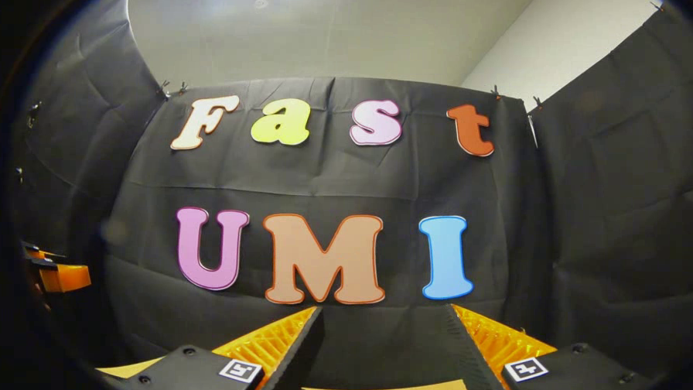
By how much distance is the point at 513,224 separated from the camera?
73.5 cm

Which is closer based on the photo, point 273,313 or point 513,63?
point 273,313

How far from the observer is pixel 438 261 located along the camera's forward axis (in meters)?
0.690

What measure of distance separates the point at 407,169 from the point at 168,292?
95.7 cm

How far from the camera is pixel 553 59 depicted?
3.128 ft

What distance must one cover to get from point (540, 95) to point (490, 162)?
0.870 metres

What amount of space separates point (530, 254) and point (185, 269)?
119.7 centimetres

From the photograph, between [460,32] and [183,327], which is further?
[460,32]

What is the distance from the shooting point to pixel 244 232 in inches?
29.29

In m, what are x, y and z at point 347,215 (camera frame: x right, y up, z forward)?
(0.004, -0.067, 0.752)

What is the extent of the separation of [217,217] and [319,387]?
683 mm

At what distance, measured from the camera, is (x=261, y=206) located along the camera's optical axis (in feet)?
2.546

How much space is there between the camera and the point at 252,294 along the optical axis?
67.0 cm

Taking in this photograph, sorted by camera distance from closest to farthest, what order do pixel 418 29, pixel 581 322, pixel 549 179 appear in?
pixel 581 322
pixel 549 179
pixel 418 29

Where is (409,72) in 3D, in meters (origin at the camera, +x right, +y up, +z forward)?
(0.561, 1.355, 2.148)

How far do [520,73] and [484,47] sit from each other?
67.5cm

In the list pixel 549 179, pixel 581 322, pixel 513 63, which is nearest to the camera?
pixel 581 322

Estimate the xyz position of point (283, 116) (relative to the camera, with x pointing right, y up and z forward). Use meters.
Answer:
(-0.246, 0.342, 0.919)

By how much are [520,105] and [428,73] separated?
1439 millimetres

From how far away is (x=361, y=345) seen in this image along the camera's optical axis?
59.8cm

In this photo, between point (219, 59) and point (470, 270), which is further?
point (219, 59)

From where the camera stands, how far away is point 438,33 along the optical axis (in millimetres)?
1646

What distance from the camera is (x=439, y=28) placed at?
1.584 meters
